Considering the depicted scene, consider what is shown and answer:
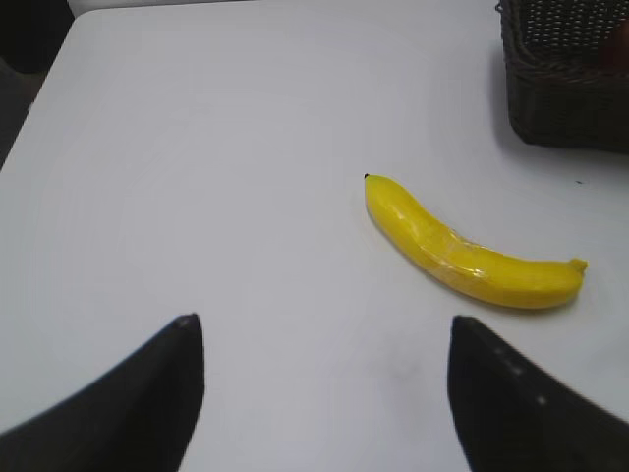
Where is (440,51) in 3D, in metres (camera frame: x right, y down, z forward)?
(0.146, -0.195, 0.563)

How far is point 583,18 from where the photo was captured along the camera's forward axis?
20.02 inches

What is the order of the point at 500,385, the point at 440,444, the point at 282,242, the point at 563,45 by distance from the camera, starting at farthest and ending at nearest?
the point at 563,45
the point at 282,242
the point at 440,444
the point at 500,385

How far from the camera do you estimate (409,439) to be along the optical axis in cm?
30.7

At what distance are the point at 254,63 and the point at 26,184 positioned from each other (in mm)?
268

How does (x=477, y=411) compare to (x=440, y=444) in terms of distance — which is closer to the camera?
(x=477, y=411)

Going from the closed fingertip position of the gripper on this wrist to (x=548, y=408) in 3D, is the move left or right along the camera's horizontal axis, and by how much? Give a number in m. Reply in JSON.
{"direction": "right", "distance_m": 0.034}

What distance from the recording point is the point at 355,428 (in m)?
0.31

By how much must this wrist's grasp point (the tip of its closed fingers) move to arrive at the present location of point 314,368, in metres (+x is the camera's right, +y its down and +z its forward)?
(-0.002, 0.068, 0.216)

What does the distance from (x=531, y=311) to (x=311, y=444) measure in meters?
0.19

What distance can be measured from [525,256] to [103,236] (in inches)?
13.67

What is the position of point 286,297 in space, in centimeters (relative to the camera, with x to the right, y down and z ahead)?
(-2.2, 6.0, 37.1)

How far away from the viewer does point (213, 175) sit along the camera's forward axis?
0.45 metres

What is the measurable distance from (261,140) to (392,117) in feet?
0.45

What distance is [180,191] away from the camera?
43.9 cm

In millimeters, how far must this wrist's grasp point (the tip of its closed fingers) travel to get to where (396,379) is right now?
229

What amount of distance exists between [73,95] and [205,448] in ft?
1.32

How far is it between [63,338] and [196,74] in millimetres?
319

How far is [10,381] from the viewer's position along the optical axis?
0.34 m

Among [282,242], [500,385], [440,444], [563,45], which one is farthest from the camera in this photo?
[563,45]

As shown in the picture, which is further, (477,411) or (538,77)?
(538,77)

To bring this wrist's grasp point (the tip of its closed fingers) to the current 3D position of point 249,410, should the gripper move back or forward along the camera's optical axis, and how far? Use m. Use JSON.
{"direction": "forward", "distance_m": 0.200}

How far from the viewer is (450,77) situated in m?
0.53

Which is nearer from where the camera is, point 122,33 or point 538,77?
point 538,77

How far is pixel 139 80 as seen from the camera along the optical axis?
21.27 inches

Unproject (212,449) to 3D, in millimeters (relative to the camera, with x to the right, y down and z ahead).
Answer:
(-64, 144, 306)

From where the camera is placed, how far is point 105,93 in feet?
1.73
